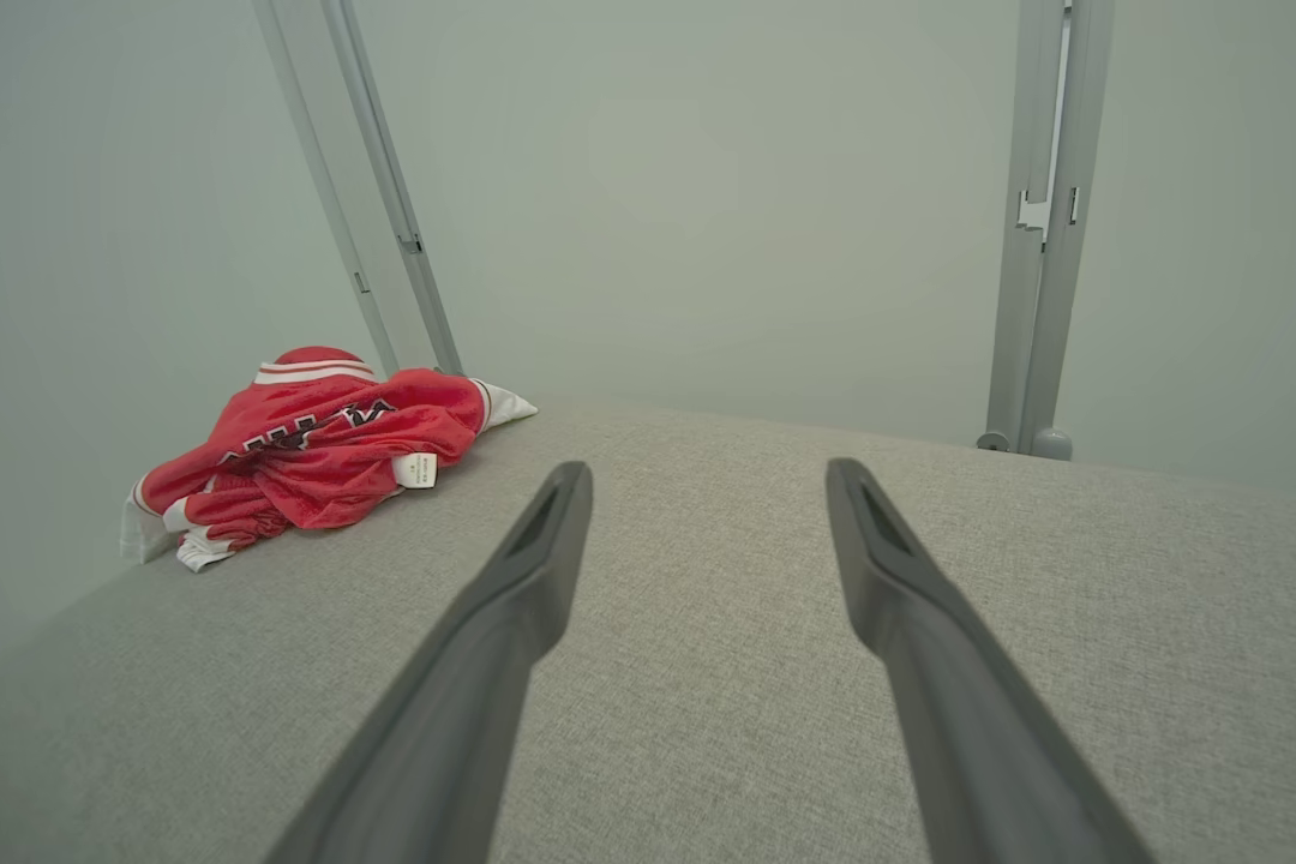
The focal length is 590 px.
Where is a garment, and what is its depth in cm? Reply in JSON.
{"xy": [316, 449], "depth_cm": 43.0}
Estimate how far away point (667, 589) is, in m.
0.312
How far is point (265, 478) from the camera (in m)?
0.433
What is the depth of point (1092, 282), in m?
0.587
